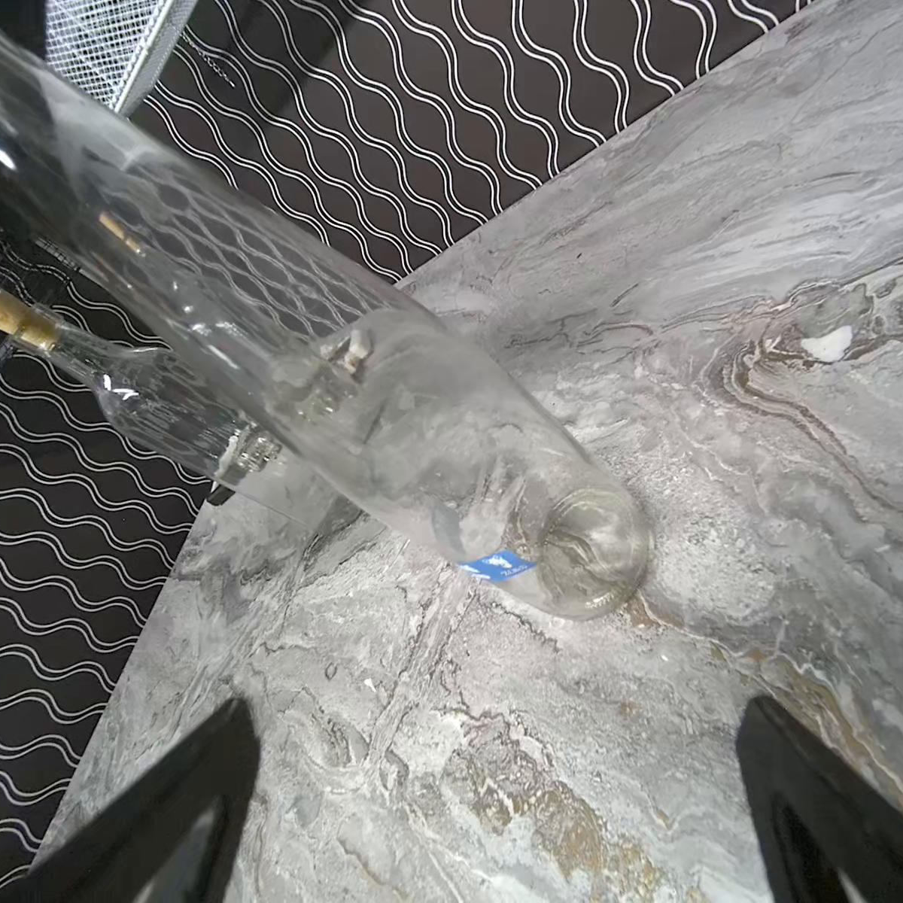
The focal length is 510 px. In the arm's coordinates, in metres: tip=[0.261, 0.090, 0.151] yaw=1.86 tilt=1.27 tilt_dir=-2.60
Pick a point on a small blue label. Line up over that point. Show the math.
Small blue label: at (493, 566)
Spot straight below the gripper: (755, 819)
Offset right in the image: about -0.052 m
Offset up in the image: about 0.073 m
Image right, in the arm's axes = (cos(yaw), sin(yaw)) = (cos(1.86), sin(1.86)) = (-0.285, 0.958)
Image up, in the arm's axes = (-sin(yaw), cos(yaw)) = (-0.958, -0.285)
Move = offset right * image right + offset up * image up = -0.052 * (-0.285, 0.958) + 0.073 * (-0.958, -0.285) = (-0.055, -0.071) m
New position = tip + move = (0.261, 0.090) + (-0.055, -0.071) = (0.206, 0.019) m
Distance to move = sqrt((-0.055)^2 + (-0.071)^2) = 0.090 m
Already lined up (within 0.02 m)? 0.090 >= 0.02, so no
